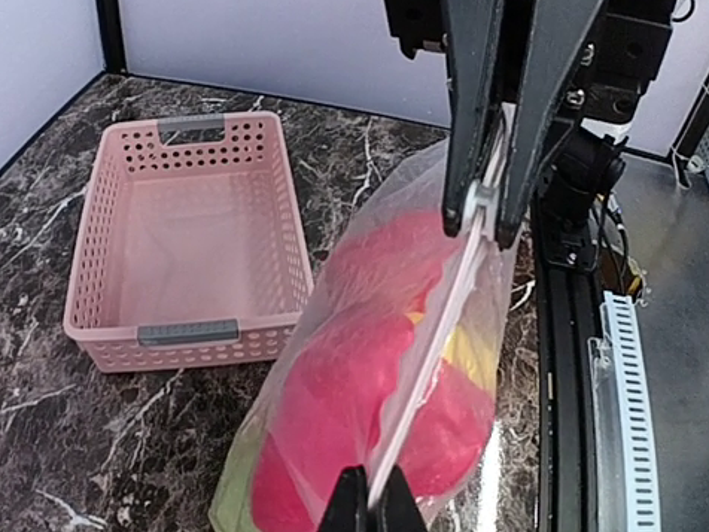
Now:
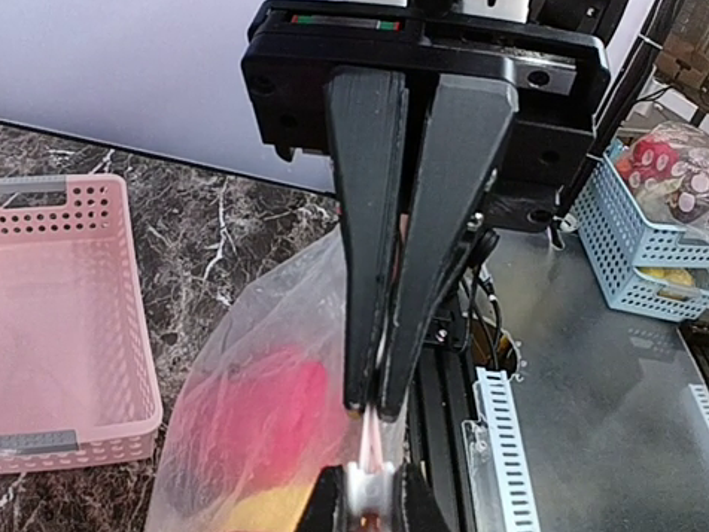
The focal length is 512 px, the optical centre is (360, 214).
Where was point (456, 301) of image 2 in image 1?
[586, 229]
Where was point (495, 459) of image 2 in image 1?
[617, 376]
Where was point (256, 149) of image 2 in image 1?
[398, 93]
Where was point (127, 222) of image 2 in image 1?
[283, 152]
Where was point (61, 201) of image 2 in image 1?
[219, 137]
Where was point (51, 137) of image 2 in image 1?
[202, 88]
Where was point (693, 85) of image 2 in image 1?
out of view
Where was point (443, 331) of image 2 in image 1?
[573, 255]
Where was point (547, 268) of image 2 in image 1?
[674, 206]
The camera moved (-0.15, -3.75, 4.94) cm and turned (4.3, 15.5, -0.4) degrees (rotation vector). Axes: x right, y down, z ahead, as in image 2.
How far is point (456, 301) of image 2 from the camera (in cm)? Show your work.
In image 1: (586, 229)
Lens distortion: too large to triangulate
Depth ≈ 60.0 cm
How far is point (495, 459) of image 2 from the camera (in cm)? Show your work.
In image 1: (617, 376)
Lens distortion: too large to triangulate
Depth ≈ 45.5 cm
